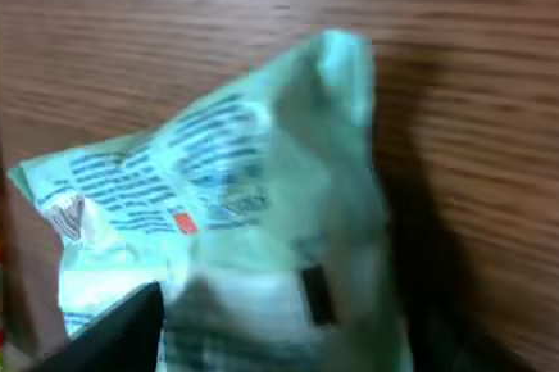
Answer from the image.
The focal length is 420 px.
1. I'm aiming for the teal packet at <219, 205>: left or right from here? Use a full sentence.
With respect to the fingers, the teal packet at <219, 205> is located on the left.
